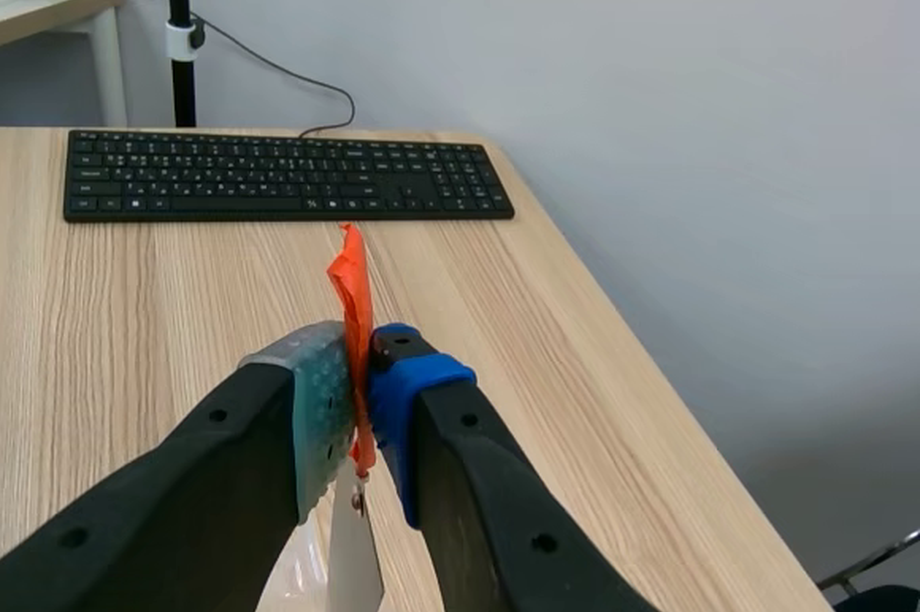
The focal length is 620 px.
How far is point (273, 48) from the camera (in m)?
0.786
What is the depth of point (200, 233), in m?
0.529
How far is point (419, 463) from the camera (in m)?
0.102
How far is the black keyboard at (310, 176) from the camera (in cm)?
58.8
